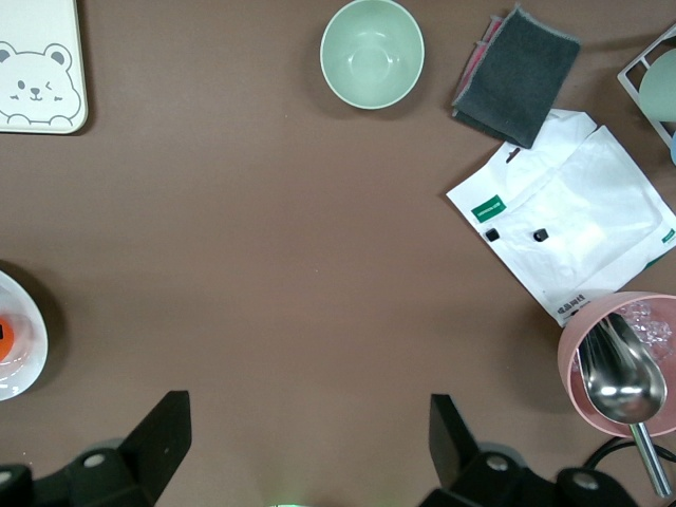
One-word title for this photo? Tabletop
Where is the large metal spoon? It is resting in the pink bowl on the right.
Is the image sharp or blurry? Mostly sharp
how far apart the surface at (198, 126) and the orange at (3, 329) 16.6 inches
